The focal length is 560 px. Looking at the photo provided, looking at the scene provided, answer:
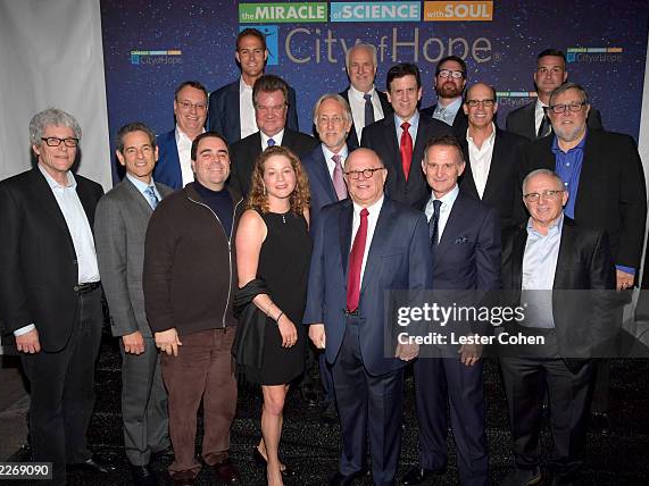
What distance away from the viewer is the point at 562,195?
113 inches

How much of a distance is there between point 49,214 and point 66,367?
882 mm

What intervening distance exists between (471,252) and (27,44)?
4.51 metres

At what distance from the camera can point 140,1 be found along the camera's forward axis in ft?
16.5

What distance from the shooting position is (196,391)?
10.4 feet

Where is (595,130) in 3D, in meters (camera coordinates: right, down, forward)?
(1.75, -0.73, 3.65)

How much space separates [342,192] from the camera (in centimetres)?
359

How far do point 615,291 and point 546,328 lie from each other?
15.9 inches

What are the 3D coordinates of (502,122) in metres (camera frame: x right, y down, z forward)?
(1.56, -1.06, 4.93)

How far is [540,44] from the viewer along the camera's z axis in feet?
15.5

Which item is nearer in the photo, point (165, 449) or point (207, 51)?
point (165, 449)

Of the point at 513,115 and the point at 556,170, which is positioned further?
the point at 513,115

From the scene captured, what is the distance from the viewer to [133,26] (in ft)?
16.6

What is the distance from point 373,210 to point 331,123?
824 millimetres

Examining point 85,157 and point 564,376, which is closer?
point 564,376

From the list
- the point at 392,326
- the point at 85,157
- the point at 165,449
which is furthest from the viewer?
the point at 85,157

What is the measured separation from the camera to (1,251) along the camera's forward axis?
2.97 m

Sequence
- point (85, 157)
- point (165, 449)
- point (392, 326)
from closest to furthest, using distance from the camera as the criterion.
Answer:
point (392, 326), point (165, 449), point (85, 157)

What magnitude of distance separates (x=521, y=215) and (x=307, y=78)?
2.39 m

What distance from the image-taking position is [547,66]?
13.7 ft

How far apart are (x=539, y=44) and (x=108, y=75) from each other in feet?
12.5

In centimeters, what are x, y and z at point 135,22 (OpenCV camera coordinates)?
(-170, -199, 506)

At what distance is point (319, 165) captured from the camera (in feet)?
11.7
